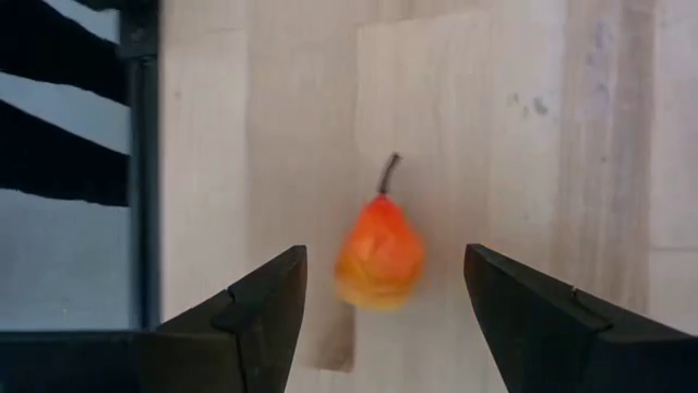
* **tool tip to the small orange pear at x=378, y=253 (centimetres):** 0.2
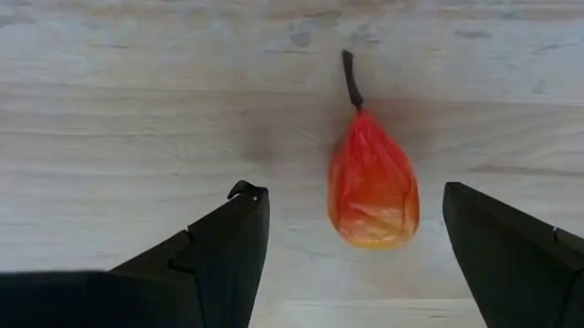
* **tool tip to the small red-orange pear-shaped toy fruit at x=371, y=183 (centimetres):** 2.0
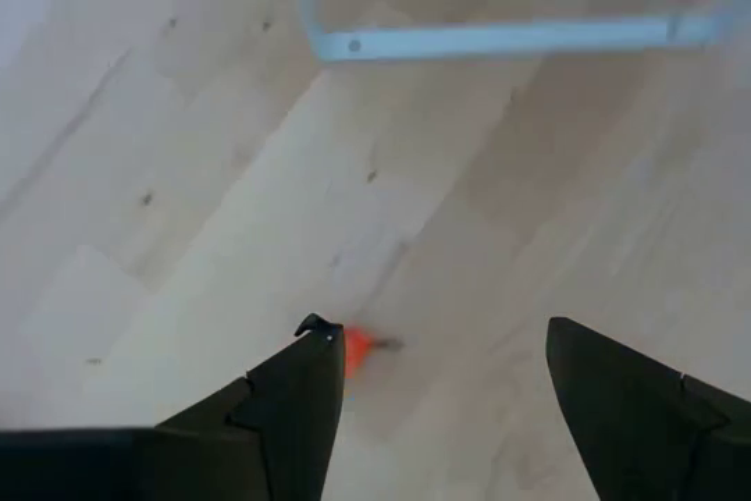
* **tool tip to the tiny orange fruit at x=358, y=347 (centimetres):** 11.7
